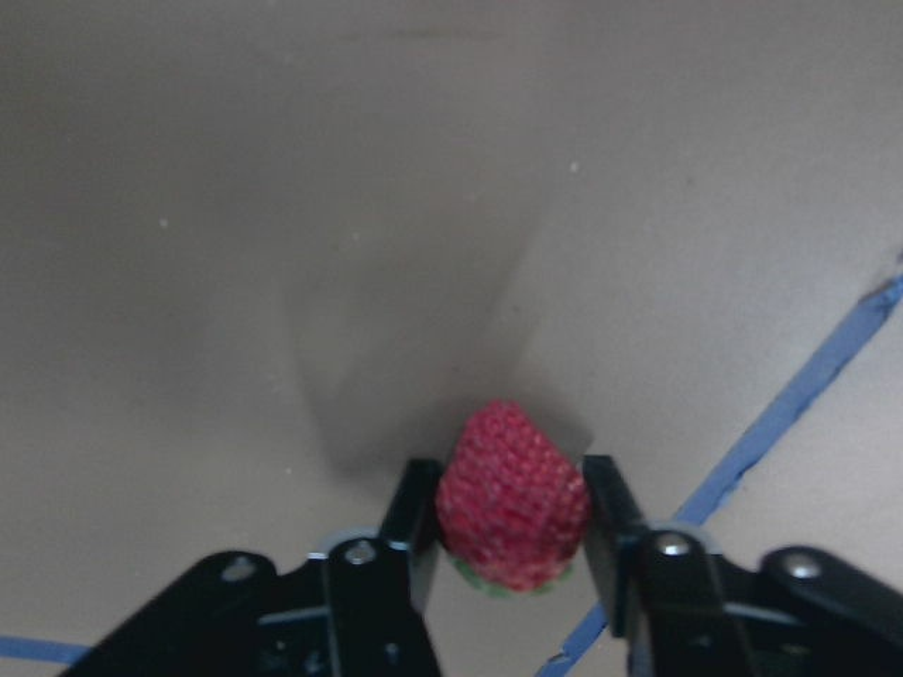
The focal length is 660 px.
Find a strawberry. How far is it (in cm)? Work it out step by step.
Location: (512, 501)
Endpoints: (455, 448), (566, 568)
Apparent size = √((566 − 455)² + (568 − 448)²) = 163 px
Real size ≈ 3.3 cm
Distance = focal length × real size / apparent size = 660 × 3.3 / 163 = 13.4 cm
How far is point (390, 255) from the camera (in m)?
0.12
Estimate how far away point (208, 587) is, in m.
0.10
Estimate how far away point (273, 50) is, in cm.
10.0
